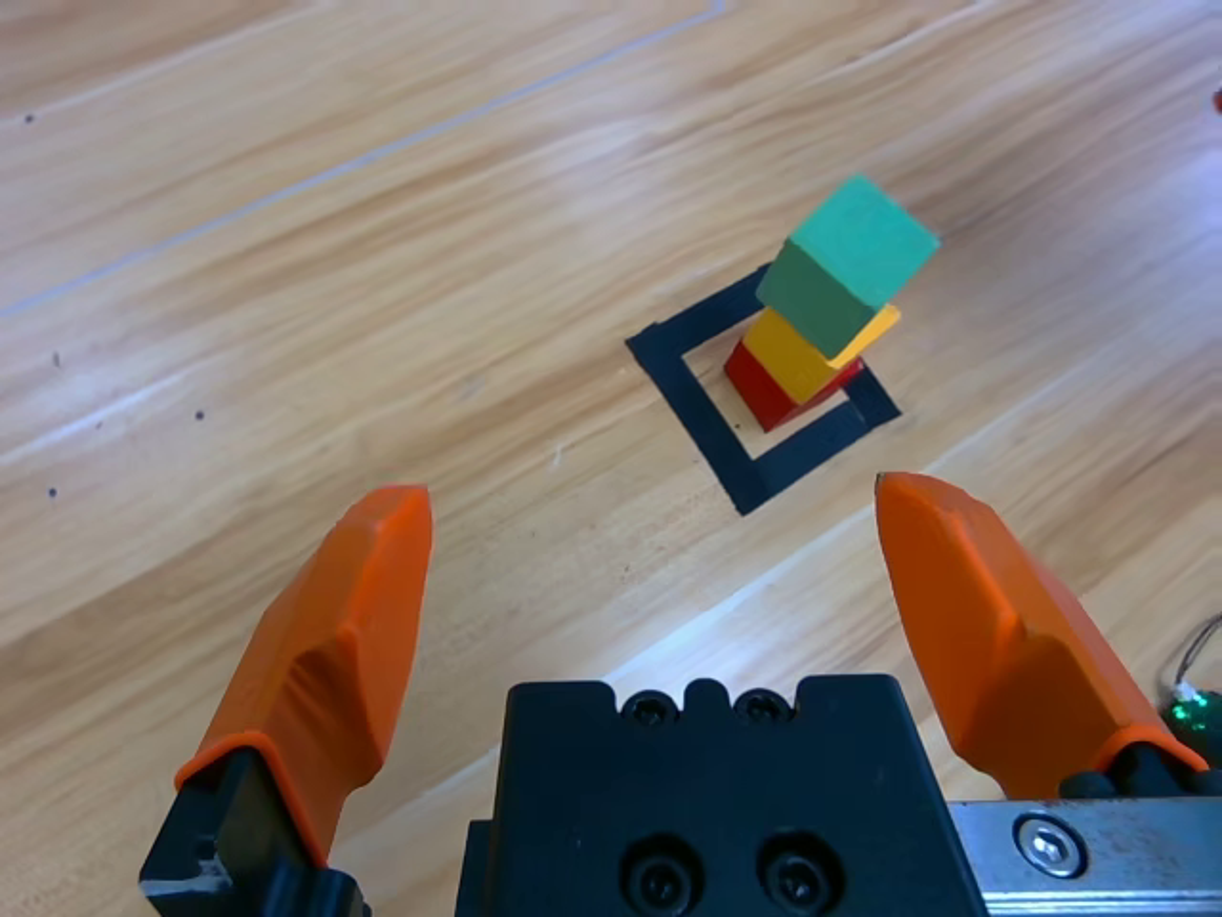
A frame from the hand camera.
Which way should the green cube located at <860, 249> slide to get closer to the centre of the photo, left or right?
left

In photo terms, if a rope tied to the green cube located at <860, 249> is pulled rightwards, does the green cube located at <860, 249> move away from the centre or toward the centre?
away from the centre

